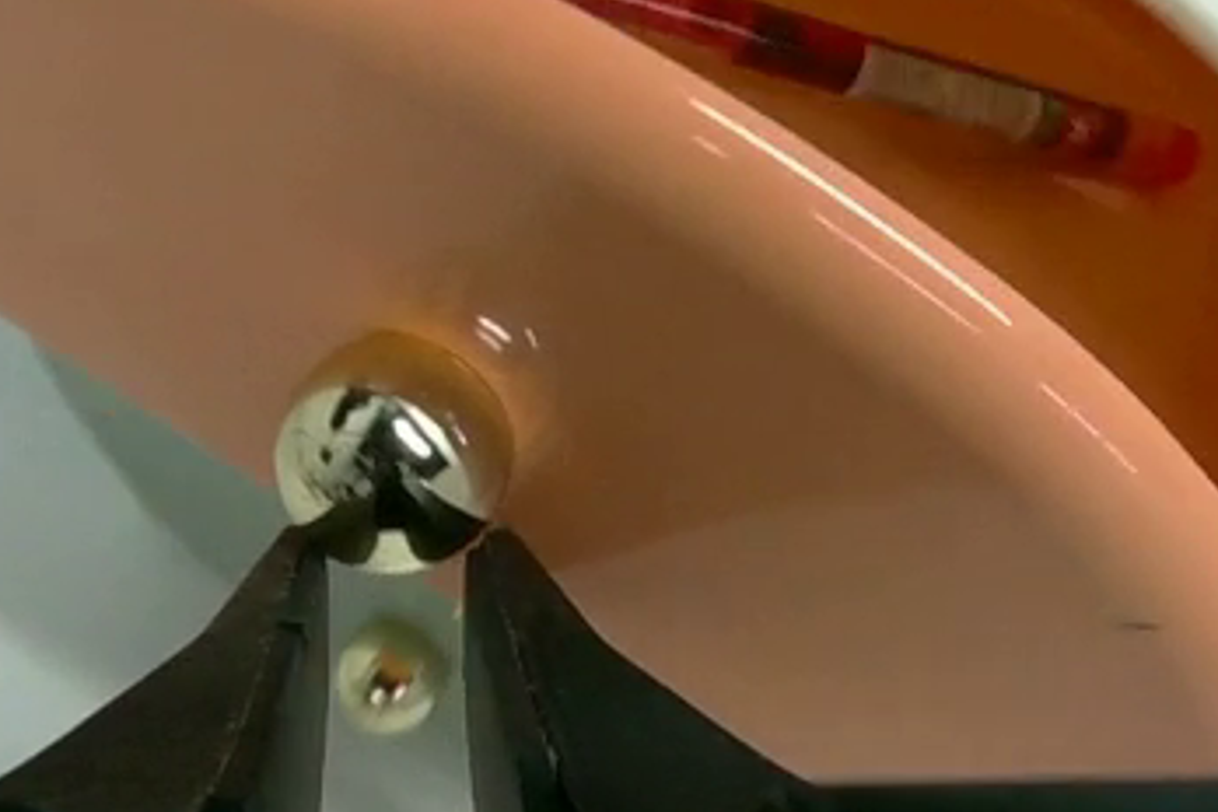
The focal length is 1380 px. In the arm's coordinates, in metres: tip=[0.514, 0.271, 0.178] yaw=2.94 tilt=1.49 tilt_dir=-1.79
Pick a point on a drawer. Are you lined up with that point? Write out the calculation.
Drawer: at (152, 36)
Spot straight below the gripper: (394, 570)
Error right in the image ≈ -0.029 m
Error up in the image ≈ 0.037 m
Image right, in the arm's axes = (cos(yaw), sin(yaw)) = (cos(2.94), sin(2.94)) = (-0.980, 0.200)
Image up, in the arm's axes = (-sin(yaw), cos(yaw)) = (-0.200, -0.980)
Move = error right × image right + error up × image up = -0.029 × (-0.980, 0.200) + 0.037 × (-0.200, -0.980) = (0.021, -0.042) m
New position = tip + move = (0.514, 0.271) + (0.021, -0.042) = (0.535, 0.229) m
Length of the move = √(0.021² + (-0.042)²) = 0.047 m
Lined up (within 0.02 m)? 0.047 ≥ 0.02, so no
